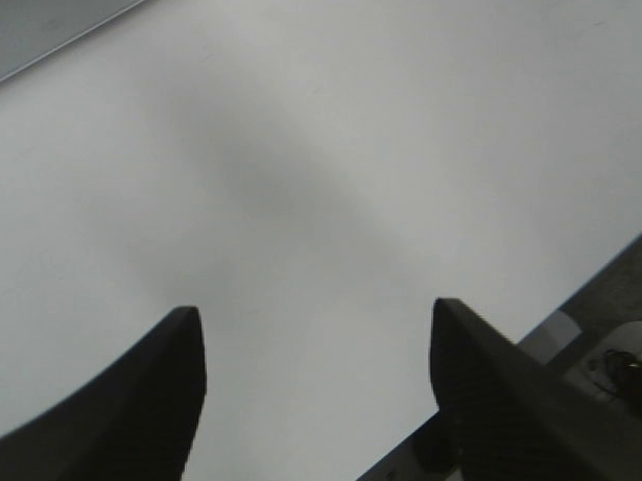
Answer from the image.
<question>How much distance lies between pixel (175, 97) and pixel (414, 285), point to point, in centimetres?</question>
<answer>20.5 cm</answer>
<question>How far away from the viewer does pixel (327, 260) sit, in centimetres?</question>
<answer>34.9 cm</answer>
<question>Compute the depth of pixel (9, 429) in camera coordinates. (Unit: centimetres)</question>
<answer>31.9 cm</answer>
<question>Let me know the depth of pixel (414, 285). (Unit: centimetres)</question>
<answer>35.8 cm</answer>
